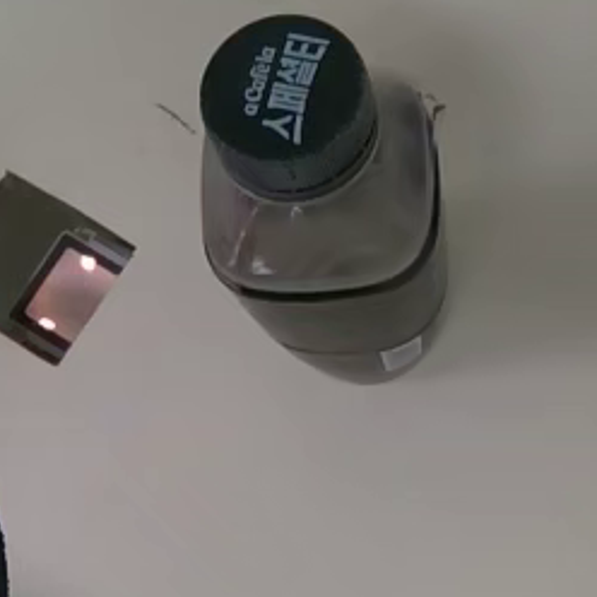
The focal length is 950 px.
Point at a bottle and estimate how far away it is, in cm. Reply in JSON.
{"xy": [321, 176], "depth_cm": 21.9}
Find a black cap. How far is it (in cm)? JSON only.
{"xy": [287, 104], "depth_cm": 21.1}
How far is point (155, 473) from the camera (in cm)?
36.3
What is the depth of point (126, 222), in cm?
38.5
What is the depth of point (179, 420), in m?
0.367
